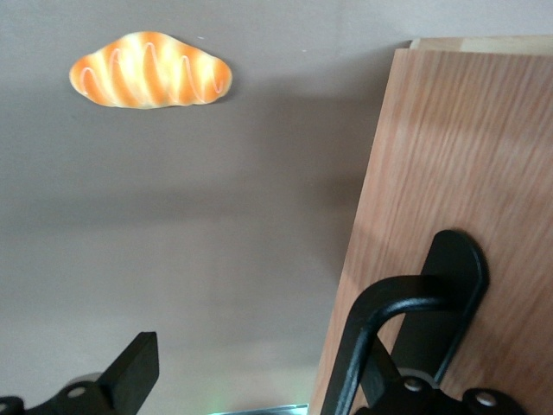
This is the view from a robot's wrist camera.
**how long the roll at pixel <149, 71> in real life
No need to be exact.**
About 13 centimetres.

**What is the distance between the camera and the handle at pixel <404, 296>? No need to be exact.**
About 13 centimetres.

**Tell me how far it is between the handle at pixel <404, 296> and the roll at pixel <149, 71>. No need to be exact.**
About 26 centimetres.

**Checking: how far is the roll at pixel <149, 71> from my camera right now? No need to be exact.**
About 28 centimetres.

